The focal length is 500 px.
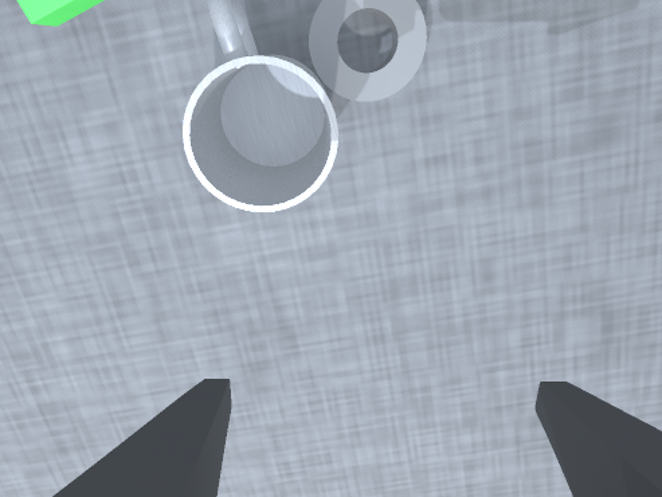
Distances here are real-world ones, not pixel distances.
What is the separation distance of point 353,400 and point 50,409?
0.223m

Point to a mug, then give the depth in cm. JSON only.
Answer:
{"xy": [257, 120], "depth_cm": 28.5}

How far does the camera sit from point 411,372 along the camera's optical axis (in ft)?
1.182

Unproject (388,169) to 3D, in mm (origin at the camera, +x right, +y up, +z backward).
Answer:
(35, 48, -304)

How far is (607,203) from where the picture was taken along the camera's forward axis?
0.319 meters

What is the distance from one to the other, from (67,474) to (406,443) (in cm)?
26.3

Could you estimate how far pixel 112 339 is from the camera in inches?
13.37

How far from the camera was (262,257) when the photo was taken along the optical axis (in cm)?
32.2

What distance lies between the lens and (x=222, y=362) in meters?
0.350

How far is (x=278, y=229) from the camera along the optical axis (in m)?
0.315

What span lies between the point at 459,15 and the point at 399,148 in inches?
3.12

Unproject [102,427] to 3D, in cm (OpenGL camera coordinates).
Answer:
(-17.1, -13.4, -36.7)

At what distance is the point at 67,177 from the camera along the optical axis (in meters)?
0.296

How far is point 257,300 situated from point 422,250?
11.4cm

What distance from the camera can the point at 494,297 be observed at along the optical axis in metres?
0.341
